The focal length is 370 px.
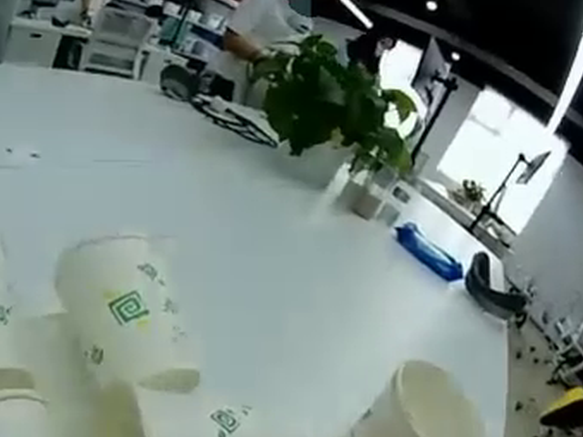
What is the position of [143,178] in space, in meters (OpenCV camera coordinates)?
(-0.184, -0.056, 0.433)

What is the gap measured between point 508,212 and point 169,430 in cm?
543.8

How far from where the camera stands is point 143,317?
0.538 ft

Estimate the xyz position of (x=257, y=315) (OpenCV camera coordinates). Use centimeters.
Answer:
(-3.0, 8.5, 30.9)

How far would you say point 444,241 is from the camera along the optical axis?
1.113m

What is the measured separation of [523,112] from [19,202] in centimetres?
585.5

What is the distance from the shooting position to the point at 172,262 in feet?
1.030

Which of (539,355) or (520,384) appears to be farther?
(539,355)

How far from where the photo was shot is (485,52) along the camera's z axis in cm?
411.3

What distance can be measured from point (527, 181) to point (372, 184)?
8.278ft

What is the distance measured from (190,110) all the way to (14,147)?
58.7 cm

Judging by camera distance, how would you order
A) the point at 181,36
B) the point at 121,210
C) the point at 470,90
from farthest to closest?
the point at 470,90 > the point at 181,36 > the point at 121,210

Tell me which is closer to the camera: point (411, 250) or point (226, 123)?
point (411, 250)

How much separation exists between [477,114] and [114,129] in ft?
18.280

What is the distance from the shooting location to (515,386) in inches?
97.62

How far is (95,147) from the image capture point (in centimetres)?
44.7

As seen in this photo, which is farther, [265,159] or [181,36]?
[181,36]

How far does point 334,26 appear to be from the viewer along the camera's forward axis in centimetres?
536.4

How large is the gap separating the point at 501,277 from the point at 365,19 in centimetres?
498.2

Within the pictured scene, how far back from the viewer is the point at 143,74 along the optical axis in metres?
2.615

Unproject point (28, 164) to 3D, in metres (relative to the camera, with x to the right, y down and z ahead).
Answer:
(-0.291, -0.075, 0.331)

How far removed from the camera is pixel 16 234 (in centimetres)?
23.5

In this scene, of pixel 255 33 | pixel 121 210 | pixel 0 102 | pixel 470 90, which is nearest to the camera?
pixel 121 210
